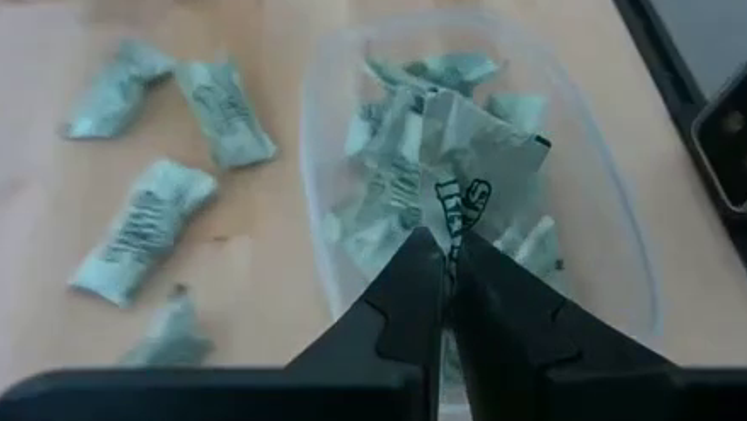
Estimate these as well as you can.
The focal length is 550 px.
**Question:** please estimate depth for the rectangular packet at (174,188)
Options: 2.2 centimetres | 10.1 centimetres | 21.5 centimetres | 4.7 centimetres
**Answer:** 21.5 centimetres

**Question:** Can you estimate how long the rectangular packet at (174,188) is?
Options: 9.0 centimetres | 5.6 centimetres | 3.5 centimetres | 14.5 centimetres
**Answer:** 5.6 centimetres

